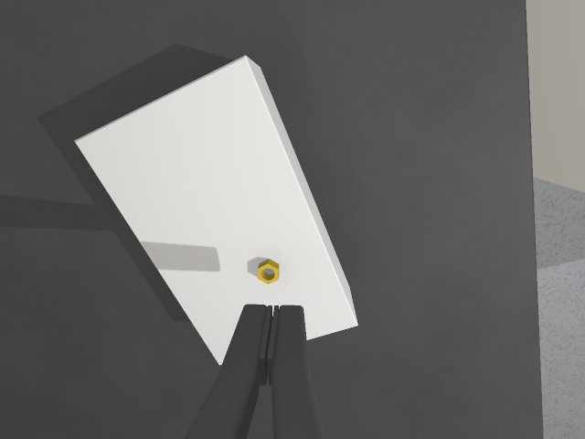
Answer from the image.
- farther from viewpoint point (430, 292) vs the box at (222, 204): point (430, 292)
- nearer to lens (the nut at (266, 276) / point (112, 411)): nut at (266, 276)
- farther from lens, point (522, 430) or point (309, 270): point (522, 430)
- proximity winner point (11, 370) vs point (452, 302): point (452, 302)
